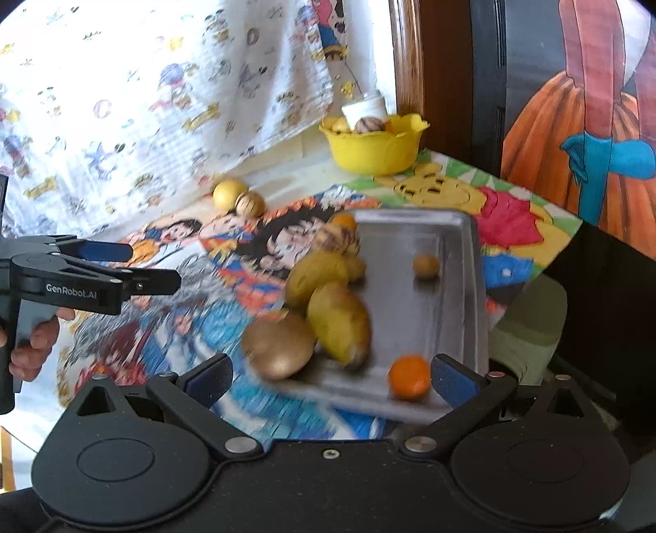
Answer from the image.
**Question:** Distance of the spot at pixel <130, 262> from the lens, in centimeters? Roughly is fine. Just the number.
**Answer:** 43

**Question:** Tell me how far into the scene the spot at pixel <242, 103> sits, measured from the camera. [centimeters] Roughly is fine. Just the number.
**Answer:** 49

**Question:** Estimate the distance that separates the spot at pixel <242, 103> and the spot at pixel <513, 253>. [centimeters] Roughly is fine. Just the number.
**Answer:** 52

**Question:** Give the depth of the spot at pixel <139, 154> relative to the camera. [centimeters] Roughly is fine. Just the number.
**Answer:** 40

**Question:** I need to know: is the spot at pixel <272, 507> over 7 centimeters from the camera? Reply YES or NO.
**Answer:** NO.

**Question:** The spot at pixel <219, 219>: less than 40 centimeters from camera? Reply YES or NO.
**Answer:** NO.

